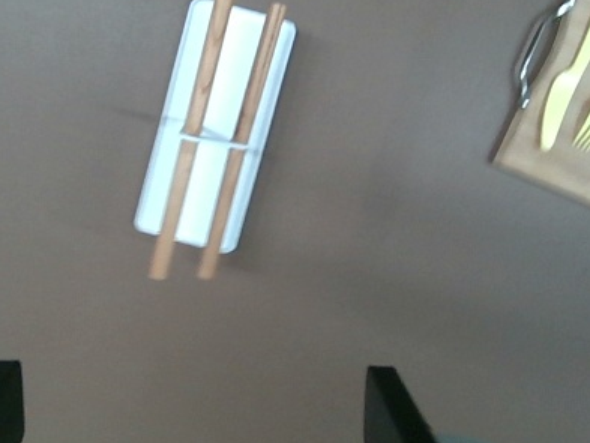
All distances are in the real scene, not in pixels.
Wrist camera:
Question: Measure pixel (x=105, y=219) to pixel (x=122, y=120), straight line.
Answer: Estimated: 10.4 centimetres.

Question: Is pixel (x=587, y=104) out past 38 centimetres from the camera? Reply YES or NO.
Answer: YES.

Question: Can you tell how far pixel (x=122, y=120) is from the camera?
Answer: Estimated at 56.6 centimetres.

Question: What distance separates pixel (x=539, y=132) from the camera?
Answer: Around 60.4 centimetres.

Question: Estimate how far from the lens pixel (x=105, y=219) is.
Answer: Its depth is about 58.8 centimetres.

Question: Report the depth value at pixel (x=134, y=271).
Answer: 60.4 centimetres.

